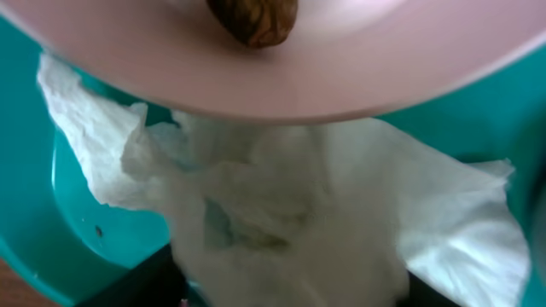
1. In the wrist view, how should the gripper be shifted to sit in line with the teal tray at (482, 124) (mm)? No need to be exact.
Move 70 millimetres to the right and 41 millimetres up to align with the teal tray at (482, 124).
